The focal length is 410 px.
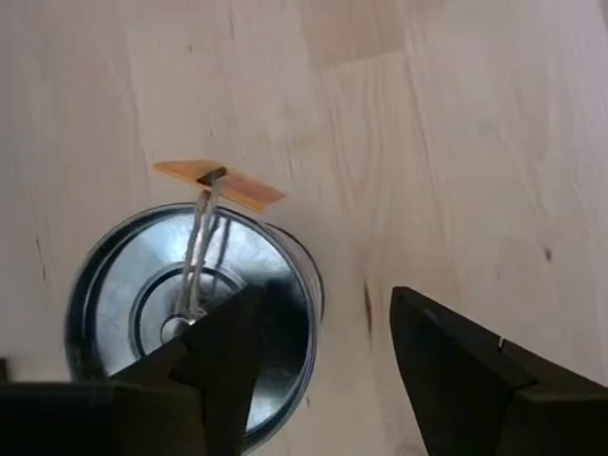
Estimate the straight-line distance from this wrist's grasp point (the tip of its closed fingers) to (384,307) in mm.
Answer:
99

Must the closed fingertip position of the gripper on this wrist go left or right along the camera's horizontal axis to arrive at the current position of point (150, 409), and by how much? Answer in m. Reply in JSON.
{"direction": "left", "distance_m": 0.021}

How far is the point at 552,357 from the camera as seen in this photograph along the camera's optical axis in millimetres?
195

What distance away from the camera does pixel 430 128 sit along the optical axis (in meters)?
0.20

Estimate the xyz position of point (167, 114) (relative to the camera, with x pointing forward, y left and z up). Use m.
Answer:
(0.213, 0.072, 0.059)

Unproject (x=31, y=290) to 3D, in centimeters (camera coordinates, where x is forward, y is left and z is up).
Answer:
(21.2, 14.6, -3.4)

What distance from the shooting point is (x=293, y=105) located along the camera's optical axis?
209 millimetres

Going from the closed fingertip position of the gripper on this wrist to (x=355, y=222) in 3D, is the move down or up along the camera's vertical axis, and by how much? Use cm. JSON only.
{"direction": "up", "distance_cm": 2.3}

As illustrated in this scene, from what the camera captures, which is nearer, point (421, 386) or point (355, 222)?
point (421, 386)

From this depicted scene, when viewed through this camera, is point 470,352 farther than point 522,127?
No

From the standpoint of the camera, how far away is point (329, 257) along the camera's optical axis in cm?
20.4

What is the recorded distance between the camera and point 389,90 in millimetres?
207

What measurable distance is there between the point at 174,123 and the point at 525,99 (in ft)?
0.58

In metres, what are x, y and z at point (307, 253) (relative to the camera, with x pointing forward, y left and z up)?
(0.204, -0.001, -0.013)

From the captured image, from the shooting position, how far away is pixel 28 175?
215mm

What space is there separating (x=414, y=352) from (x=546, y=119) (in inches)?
6.52

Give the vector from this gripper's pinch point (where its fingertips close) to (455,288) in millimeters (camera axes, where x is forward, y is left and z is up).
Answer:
(90, -67, -9)

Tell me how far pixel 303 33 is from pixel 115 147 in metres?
0.12

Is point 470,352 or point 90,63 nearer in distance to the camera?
point 470,352

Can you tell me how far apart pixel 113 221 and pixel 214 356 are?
17.0cm

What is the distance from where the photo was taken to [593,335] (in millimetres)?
195

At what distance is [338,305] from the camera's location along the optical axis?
202 millimetres

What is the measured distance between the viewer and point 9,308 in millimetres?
212

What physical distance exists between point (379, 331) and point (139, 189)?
0.465 ft

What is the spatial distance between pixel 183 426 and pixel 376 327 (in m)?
0.16
